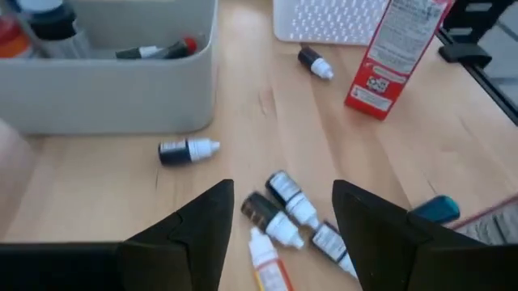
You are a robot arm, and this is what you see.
quick check: the grey bin located at (67, 96) left or right of the tool tip Answer: Left
how far the tiny white-capped bottle located at (272, 277) from gripper fingers
Roughly is fine. Spell it out. Answer: Three inches
need the TCP aimed at the grey bin located at (67, 96), camera frame up or down? Answer: Up
After a 7.7 inches push forward along its pointing axis, is the end effector still shy of the grey bin located at (67, 96)? (yes/no) Answer: No
